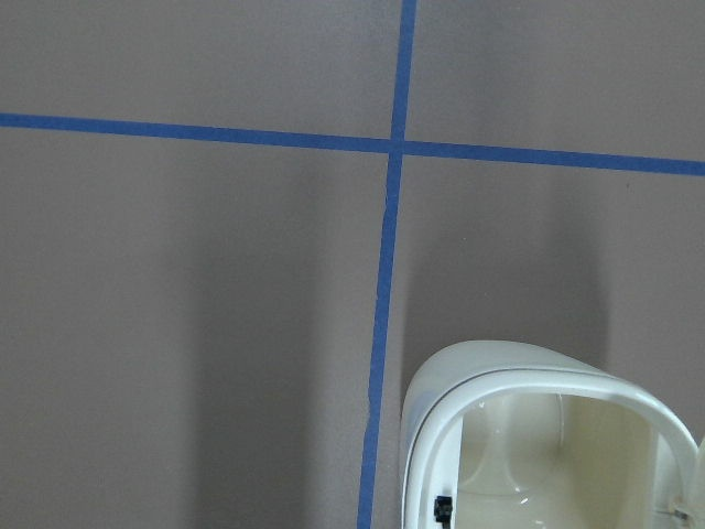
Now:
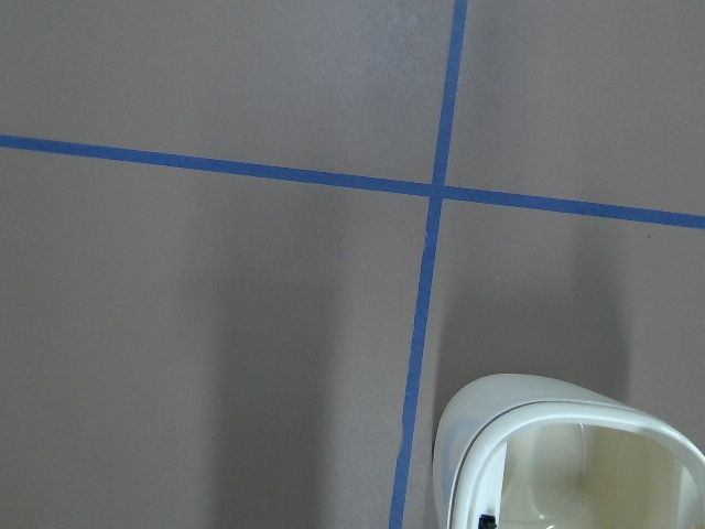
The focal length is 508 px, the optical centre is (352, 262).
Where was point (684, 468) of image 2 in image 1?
[660, 436]
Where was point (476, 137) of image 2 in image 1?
[437, 85]
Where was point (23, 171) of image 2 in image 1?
out of view
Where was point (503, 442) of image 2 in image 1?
[459, 415]
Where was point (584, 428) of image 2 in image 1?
[560, 395]
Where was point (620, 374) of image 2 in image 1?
[599, 335]
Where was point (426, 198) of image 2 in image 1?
[385, 155]
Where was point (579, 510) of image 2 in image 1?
[558, 481]
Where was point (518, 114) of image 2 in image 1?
[482, 57]
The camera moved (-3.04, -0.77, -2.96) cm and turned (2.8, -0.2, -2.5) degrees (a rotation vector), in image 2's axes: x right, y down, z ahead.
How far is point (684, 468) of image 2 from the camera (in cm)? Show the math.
Same point in image 1: (660, 436)
Lens distortion: small
Without the rotation = (660, 436) rotated by (-2.8, 0.2, 2.5) degrees = (660, 478)
Shift in x = 660 - 684 = -24 px
Pixels from centre = 660 - 352 = 308 px
Depth = (focal length * move right - pixels from centre * move ahead) / shift = (508 * (-3.04) - 308 * (-2.96)) / (-24) = (-1544.32 - (-911.68)) / (-24) = -632.64 / (-24) = 26.4 cm
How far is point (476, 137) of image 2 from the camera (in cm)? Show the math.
Same point in image 1: (437, 85)
Lens distortion: small
Without the rotation = (437, 85) rotated by (-2.8, 0.2, 2.5) degrees = (444, 116)
Shift in x = 444 - 476 = -32 px
Pixels from centre = 444 - 352 = 92 px
Depth = (focal length * move right - pixels from centre * move ahead) / shift = (508 * (-3.04) - 92 * (-2.96)) / (-32) = (-1544.32 - (-272.32)) / (-32) = -1272 / (-32) = 39.8 cm
